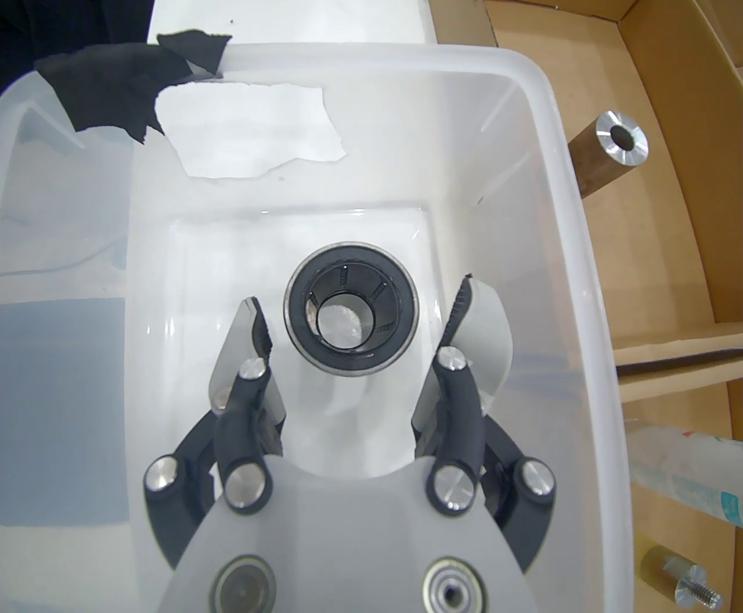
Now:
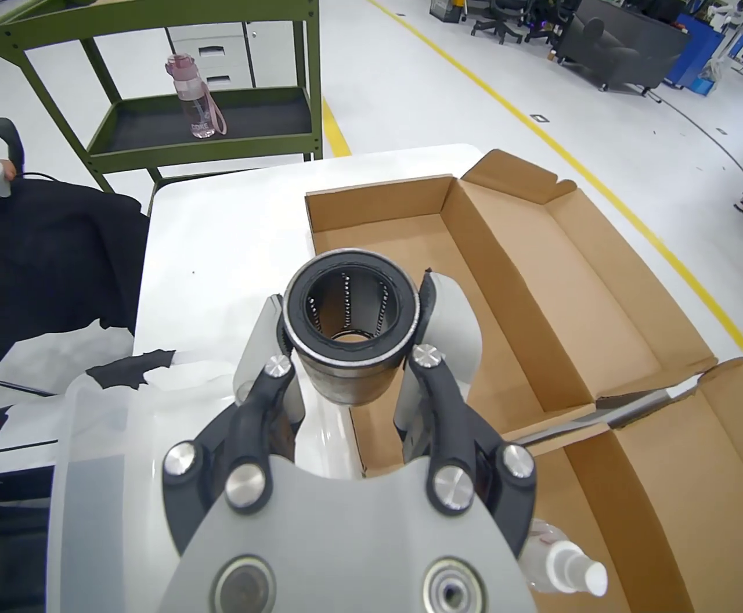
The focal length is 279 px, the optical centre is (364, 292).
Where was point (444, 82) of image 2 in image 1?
out of view
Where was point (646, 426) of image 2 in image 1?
out of view
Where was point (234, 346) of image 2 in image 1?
[298, 141]
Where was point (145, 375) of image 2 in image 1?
[158, 100]
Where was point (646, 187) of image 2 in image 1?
out of view
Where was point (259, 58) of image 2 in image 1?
out of view
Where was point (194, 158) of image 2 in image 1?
out of view
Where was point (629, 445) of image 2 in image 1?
out of view
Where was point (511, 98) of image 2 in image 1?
out of view
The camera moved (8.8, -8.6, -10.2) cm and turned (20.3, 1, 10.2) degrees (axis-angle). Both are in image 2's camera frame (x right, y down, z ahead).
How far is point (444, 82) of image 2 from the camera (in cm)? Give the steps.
Match in image 1: out of view, so can't triangulate
Estimated depth ≈ 208.6 cm
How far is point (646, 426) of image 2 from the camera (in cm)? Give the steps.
Match in image 1: out of view, so can't triangulate
Estimated depth ≈ 22.6 cm
